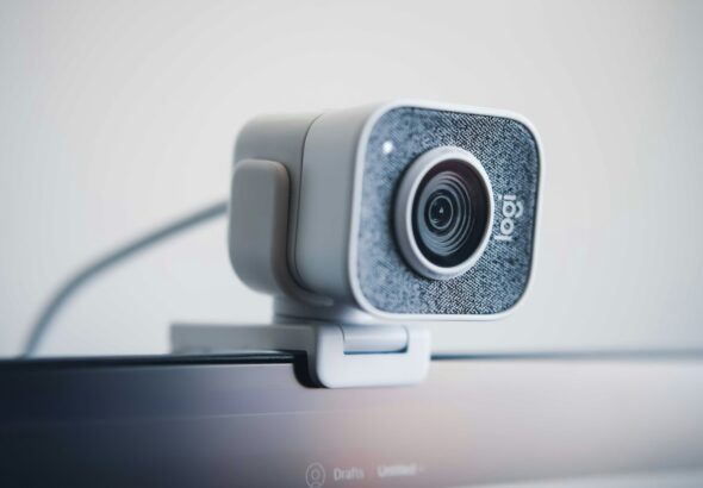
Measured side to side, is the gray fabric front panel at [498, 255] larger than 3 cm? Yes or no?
yes

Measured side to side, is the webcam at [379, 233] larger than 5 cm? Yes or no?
yes

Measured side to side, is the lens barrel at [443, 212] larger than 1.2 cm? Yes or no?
yes

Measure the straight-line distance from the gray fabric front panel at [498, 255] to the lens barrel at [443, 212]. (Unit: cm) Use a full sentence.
Between the gray fabric front panel at [498, 255] and the lens barrel at [443, 212], the distance is 1.8 cm.

